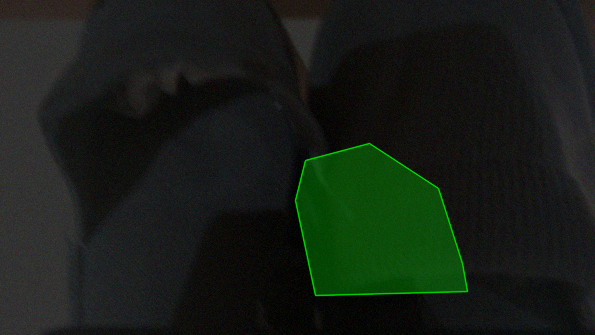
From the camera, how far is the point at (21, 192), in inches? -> Close to 9.3 in.
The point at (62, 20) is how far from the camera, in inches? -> It's about 6.6 in away.
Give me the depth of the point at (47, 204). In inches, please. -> 9.4 in, roughly.
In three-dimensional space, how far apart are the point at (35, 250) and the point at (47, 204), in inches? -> Looks like 1.5 in.
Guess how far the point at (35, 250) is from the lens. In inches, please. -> 9.4 in from the camera.
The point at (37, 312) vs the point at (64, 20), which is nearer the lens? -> That would be the point at (64, 20).
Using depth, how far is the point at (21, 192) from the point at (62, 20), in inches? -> I get 6.0 in.
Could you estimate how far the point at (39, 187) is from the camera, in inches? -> 9.4 in.
